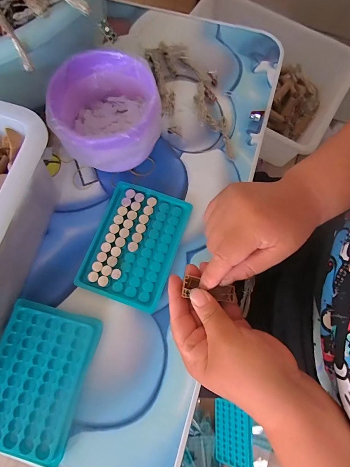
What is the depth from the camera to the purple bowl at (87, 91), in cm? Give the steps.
Opposite edges: (103, 49), (103, 171)
True span across the view ≈ 13.8 cm
Span in pixels = 171 − 49 = 122 px
Focal length ≈ 280 px
Depth = focal length × true span ÷ span in pixels = 280 × 13.8 ÷ 122 = 31.7 cm
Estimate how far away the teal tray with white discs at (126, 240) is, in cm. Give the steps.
Opposite edges: (154, 190), (113, 299)
True span across the view ≈ 13.3 cm
Span in pixels = √((154 − 113)² + (299 − 190)²) = 116 px
Depth = focal length × true span ÷ span in pixels = 280 × 13.3 ÷ 116 = 32.1 cm
